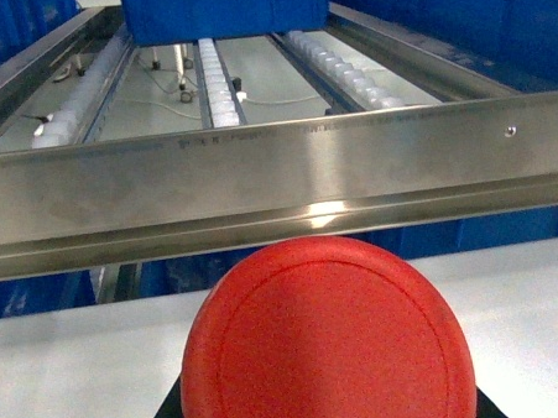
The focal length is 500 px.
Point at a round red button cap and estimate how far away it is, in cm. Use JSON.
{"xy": [328, 381], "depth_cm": 6.4}
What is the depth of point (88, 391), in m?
0.38
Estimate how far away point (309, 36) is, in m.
0.75
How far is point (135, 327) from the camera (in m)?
0.43
